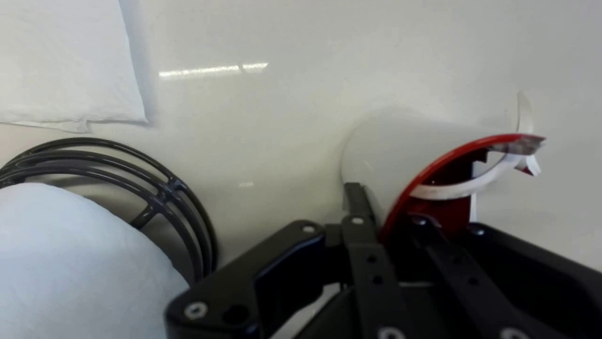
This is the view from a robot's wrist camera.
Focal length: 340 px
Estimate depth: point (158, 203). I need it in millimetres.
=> Approximately 219 mm.
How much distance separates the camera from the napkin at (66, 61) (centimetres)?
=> I'd estimate 20.5 cm.
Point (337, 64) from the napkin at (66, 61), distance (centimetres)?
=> It's about 16.3 cm.
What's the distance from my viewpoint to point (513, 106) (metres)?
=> Maybe 0.232 m.
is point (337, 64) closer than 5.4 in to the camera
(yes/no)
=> no
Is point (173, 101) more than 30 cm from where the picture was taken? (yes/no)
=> no
